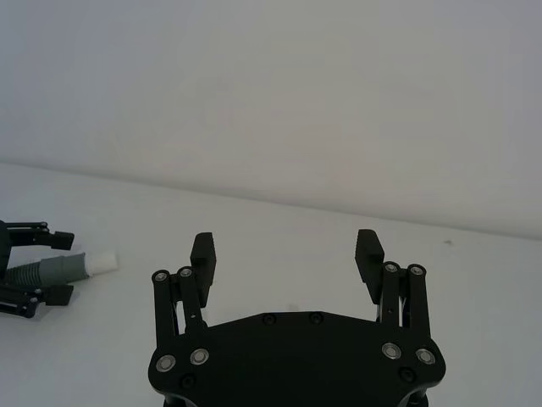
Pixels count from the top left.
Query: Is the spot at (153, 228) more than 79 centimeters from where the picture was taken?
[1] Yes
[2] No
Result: [2]
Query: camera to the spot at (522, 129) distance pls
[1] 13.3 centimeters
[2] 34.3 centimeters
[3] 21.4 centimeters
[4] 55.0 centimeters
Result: [2]
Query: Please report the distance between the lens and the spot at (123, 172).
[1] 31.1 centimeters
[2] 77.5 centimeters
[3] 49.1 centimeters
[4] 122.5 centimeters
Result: [3]
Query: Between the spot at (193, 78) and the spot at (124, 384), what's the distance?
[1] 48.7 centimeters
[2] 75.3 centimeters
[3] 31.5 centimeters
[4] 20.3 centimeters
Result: [3]
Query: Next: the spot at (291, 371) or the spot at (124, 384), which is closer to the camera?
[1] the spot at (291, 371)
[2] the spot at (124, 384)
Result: [1]
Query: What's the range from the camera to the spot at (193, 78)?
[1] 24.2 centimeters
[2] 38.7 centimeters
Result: [2]
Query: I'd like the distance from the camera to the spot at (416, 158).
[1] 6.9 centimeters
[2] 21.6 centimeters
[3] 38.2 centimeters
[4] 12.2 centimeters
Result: [3]
